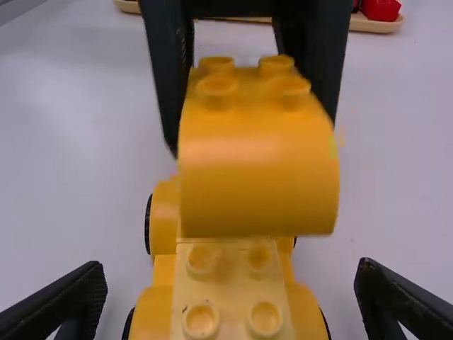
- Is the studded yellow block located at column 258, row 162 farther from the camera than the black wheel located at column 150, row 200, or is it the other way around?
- The black wheel
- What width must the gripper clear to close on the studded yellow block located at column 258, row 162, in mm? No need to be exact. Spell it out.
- Thirty-one millimetres
